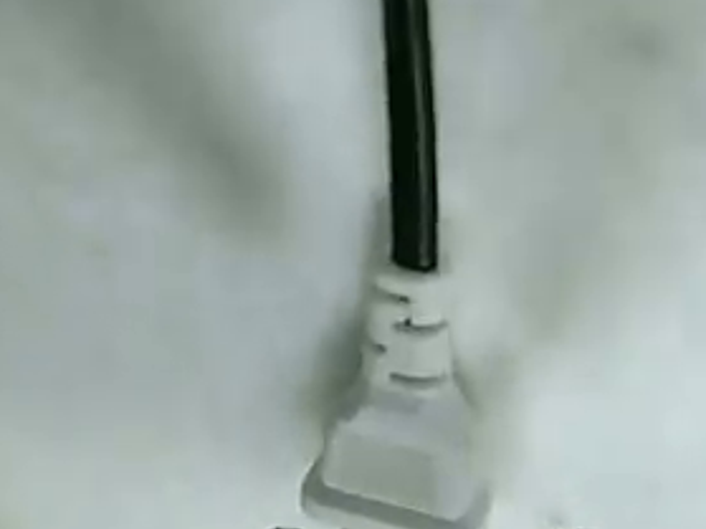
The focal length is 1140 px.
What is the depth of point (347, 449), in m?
0.133
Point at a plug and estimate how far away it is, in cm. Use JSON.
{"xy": [398, 474], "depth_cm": 13.4}
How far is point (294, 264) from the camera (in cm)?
13.0
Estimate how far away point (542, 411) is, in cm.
13.4
